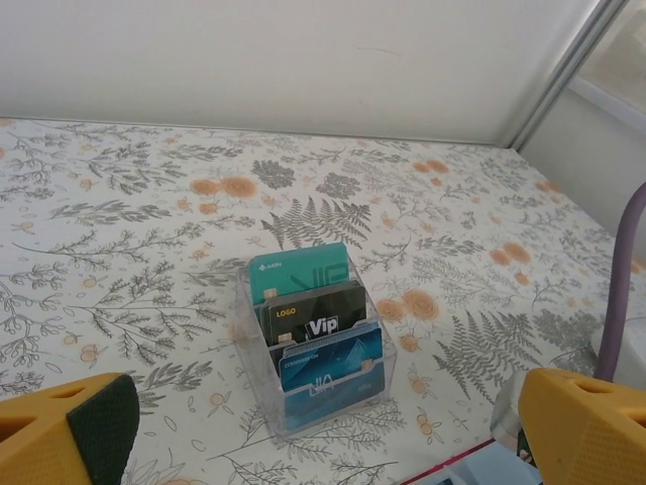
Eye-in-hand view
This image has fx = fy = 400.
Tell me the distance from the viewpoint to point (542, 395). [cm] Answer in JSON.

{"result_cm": 8.4}

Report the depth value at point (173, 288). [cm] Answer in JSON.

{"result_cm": 35.4}

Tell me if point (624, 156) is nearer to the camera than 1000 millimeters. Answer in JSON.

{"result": true}

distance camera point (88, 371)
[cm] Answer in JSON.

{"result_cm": 28.3}

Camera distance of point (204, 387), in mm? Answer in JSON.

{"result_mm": 298}

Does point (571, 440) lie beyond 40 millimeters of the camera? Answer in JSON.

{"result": true}

